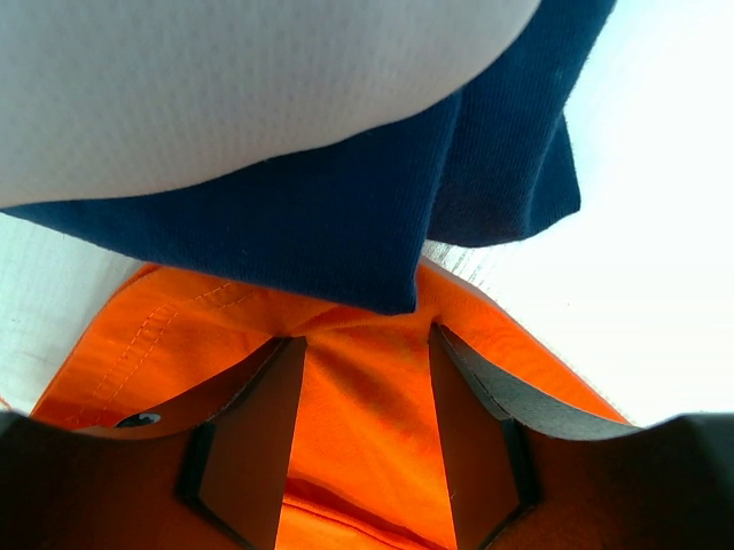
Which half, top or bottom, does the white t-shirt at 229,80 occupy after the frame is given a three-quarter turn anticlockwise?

top

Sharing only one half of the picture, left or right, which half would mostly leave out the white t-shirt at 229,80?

right

